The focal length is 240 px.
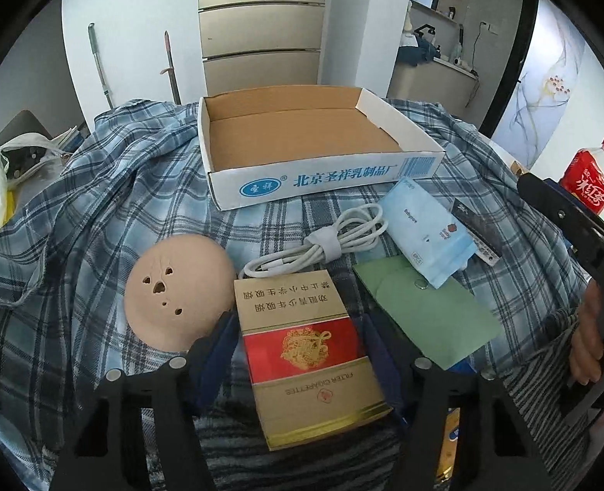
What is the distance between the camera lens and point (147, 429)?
0.278ft

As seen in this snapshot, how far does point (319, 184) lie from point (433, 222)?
0.096 m

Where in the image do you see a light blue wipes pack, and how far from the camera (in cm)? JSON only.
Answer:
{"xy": [428, 241], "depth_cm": 13.9}

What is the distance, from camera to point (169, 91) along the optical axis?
3.601 ft

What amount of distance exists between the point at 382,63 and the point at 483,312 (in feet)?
4.611

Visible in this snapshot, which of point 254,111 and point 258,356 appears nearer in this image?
point 258,356

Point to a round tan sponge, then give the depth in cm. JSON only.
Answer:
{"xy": [177, 283], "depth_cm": 13.1}

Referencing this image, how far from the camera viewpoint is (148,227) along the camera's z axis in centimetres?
16.7

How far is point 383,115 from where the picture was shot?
28.4cm

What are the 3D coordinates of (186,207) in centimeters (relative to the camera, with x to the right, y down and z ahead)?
(-9.7, -3.3, 18.2)

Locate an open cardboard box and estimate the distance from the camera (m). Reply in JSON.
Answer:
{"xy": [300, 179], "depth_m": 0.181}

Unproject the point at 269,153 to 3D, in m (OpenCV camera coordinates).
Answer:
(-0.034, -0.096, 0.235)

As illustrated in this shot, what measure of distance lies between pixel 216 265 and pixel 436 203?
0.153m

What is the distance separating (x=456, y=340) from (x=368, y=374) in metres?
0.063

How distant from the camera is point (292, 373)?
0.087 m

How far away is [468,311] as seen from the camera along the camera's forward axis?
122 mm

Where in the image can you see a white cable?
[320, 241]

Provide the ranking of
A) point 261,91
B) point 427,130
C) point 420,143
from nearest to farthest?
point 420,143 → point 261,91 → point 427,130

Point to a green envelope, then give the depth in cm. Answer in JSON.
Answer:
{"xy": [436, 322], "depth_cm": 11.9}

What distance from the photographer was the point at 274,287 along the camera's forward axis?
4.93 inches

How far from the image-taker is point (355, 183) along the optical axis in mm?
207
